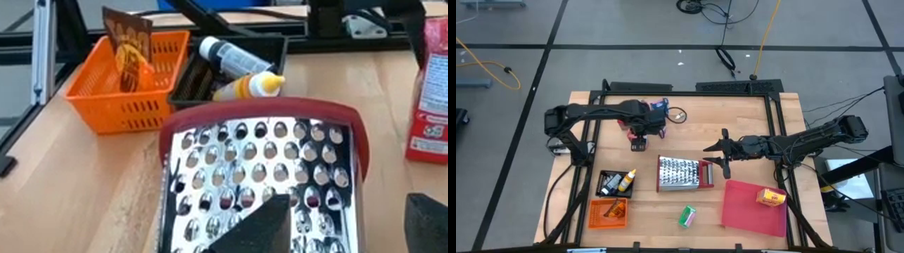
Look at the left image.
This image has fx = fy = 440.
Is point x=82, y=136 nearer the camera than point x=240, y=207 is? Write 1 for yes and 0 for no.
0
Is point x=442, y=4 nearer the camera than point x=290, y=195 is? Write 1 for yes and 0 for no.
0
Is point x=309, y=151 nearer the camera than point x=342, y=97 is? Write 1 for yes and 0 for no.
1
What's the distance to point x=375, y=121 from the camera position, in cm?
Around 47.3 centimetres.
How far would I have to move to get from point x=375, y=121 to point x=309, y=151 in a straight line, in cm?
Around 22.9 centimetres.
